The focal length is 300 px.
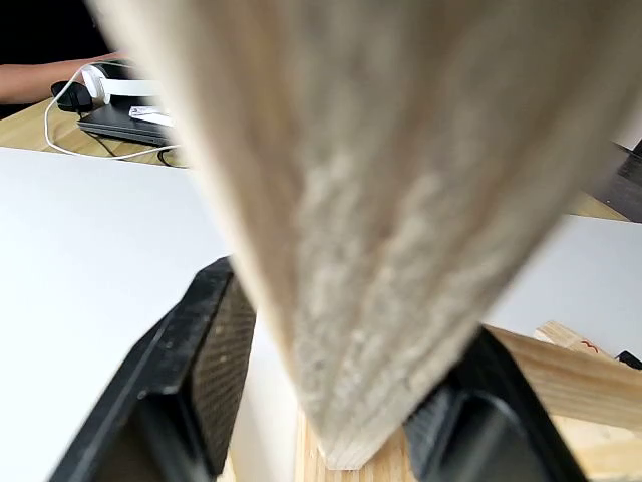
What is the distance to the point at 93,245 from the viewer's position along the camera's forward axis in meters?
0.28

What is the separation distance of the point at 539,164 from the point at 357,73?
2.6cm

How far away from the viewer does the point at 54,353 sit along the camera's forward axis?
0.20 meters

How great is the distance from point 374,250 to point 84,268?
0.30m

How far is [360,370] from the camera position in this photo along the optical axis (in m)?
0.06

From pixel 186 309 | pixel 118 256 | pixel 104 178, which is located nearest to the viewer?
pixel 186 309

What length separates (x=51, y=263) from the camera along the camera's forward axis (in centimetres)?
26.1

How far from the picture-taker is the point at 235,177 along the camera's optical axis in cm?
4.1

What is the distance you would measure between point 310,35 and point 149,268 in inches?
11.40

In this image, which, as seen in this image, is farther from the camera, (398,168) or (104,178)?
(104,178)

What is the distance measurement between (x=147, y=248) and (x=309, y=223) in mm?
303

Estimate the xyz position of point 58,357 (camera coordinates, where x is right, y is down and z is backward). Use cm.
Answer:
(-17.5, 7.3, -20.4)

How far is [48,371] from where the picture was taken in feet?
0.65

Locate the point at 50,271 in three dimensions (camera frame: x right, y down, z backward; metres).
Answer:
(-0.224, 0.019, -0.254)

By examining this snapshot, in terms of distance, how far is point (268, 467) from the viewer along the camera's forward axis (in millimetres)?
181

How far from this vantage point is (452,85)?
37 millimetres

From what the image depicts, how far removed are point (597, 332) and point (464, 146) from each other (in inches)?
16.81

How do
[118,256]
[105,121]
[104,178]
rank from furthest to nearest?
[105,121] > [104,178] > [118,256]

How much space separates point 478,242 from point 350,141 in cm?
2.3

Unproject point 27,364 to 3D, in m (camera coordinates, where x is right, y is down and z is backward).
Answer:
(-0.190, 0.075, -0.197)

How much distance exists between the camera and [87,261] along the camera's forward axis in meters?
0.27

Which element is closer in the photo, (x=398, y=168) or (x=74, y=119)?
(x=398, y=168)

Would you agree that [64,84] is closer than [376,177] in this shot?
No
